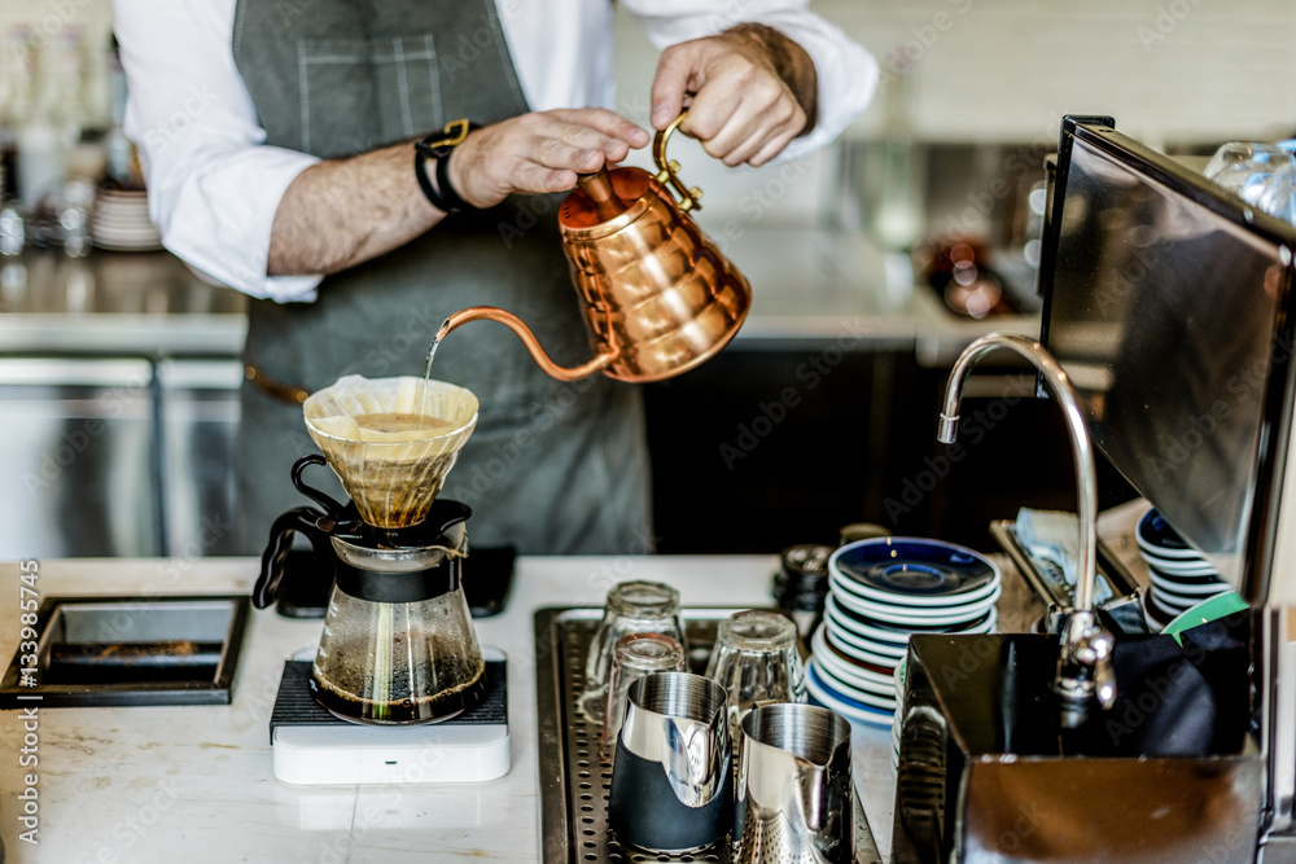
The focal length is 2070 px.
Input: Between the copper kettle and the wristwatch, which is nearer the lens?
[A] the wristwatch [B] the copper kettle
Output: B
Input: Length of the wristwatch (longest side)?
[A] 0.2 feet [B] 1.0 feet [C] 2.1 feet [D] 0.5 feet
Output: A
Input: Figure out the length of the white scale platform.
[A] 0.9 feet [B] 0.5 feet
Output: B
